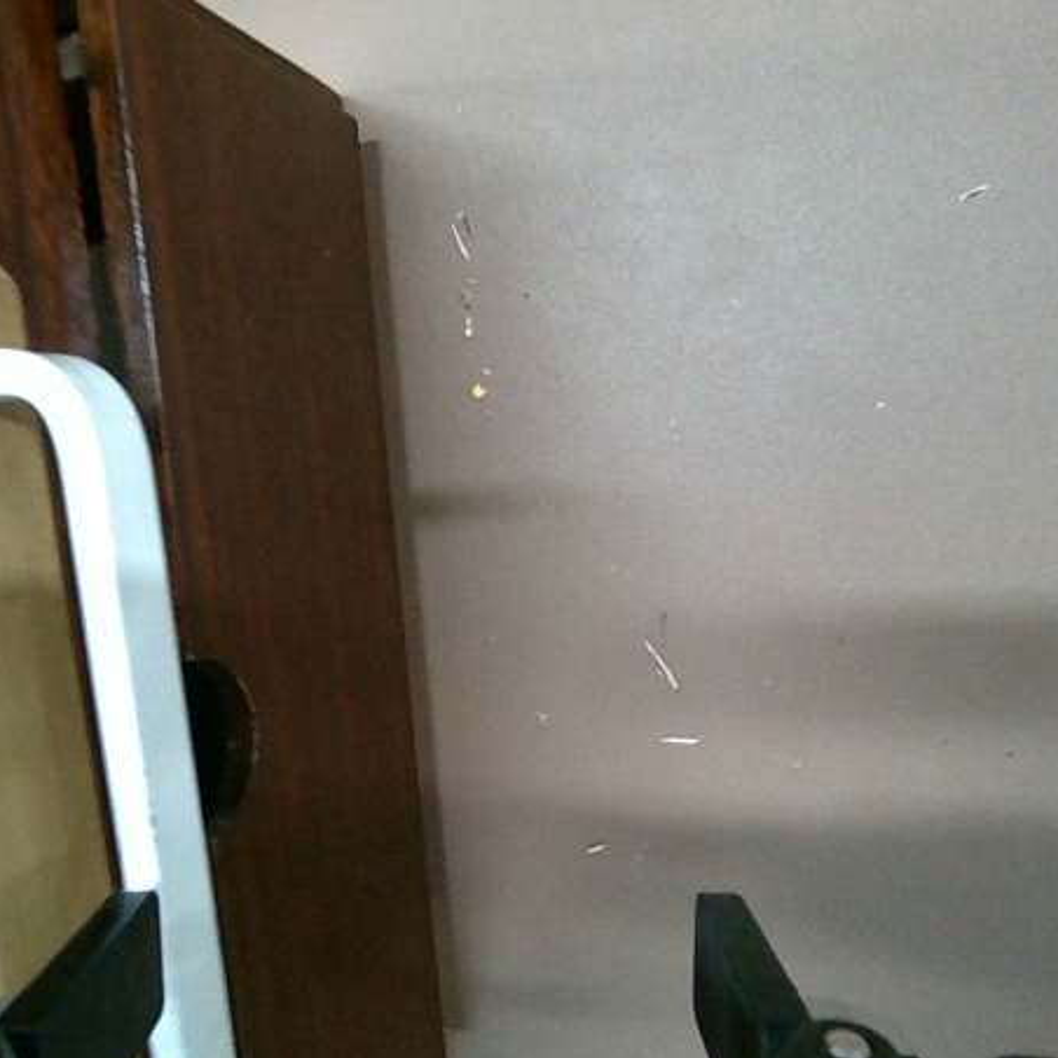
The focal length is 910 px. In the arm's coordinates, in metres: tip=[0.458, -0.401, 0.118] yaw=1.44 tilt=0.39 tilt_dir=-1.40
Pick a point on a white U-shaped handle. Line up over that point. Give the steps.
White U-shaped handle: pixel (127, 633)
Spot straight below the gripper: (603, 694)
Offset right in the picture: about -0.041 m
Offset up in the picture: about 0.055 m
Picture right, in the arm's axes = (cos(yaw), sin(yaw)) = (cos(1.44), sin(1.44)) = (0.130, 0.991)
Picture up, in the arm's axes = (-sin(yaw), cos(yaw)) = (-0.991, 0.130)
Move = offset right * picture right + offset up * picture up = -0.041 * (0.130, 0.991) + 0.055 * (-0.991, 0.130) = (-0.060, -0.033) m
Goal = tip + move = (0.458, -0.401) + (-0.060, -0.033) = (0.398, -0.434) m
Distance to move = sqrt((-0.060)^2 + (-0.033)^2) = 0.068 m
Lined up to begin with (within 0.02 m)? 0.068 >= 0.02, so no
